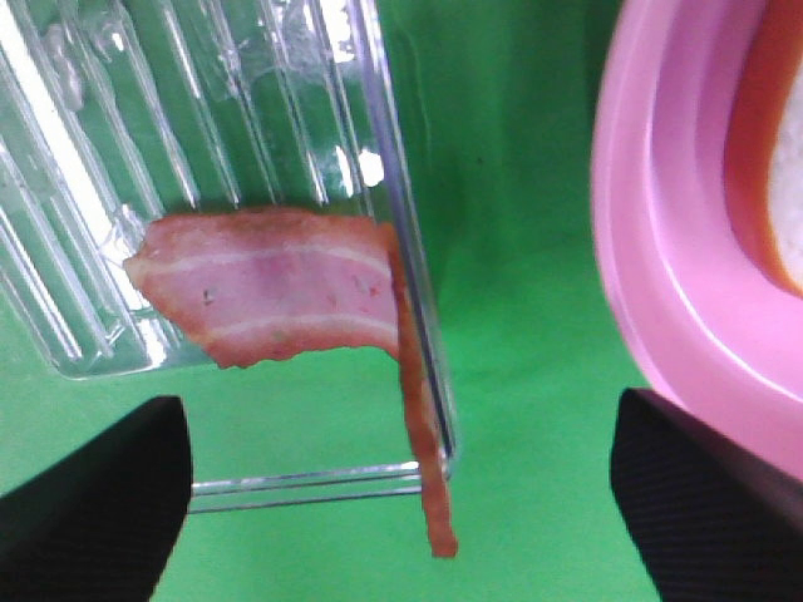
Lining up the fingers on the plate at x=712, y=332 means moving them 8 cm right and 0 cm up.
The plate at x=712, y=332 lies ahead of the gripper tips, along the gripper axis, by 4 cm.
